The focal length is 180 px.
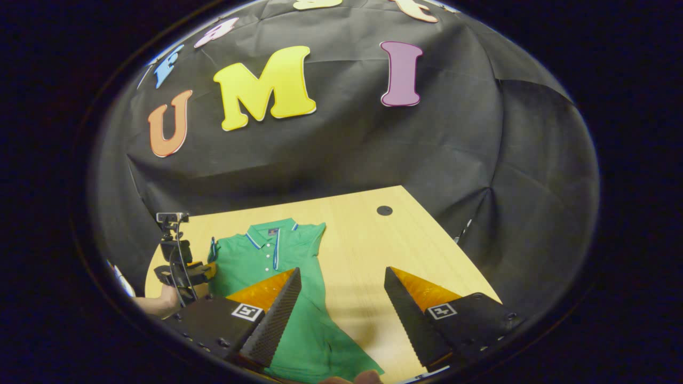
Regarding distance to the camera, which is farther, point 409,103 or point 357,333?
point 409,103

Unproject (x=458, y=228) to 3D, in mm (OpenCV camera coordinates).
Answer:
(650, 118, 786)

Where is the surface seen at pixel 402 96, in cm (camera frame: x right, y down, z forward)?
(20.7, -41.2, 43.6)

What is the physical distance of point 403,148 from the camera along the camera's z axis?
579mm

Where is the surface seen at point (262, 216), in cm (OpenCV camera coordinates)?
(-26.9, 3.3, 58.8)

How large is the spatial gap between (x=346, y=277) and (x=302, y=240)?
17.5 centimetres

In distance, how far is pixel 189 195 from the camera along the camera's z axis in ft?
2.013

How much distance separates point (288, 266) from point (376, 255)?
0.216m

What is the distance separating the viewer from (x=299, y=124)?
1.601 ft

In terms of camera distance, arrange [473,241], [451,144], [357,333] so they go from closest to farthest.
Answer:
[357,333] < [451,144] < [473,241]

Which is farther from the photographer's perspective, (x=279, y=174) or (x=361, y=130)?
(x=279, y=174)

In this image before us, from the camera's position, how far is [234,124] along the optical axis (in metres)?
0.452

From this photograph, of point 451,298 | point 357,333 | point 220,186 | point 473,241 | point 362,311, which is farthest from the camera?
point 473,241

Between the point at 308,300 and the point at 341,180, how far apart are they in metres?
0.487

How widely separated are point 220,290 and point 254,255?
0.157 metres

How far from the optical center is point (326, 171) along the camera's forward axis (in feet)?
2.050

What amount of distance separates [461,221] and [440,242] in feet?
1.607

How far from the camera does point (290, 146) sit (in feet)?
1.762

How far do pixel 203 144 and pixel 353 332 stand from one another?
0.791m

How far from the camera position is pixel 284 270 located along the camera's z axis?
0.382 metres

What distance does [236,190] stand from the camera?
632 millimetres

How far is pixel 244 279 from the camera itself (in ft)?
1.148

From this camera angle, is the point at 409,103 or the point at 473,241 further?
the point at 473,241
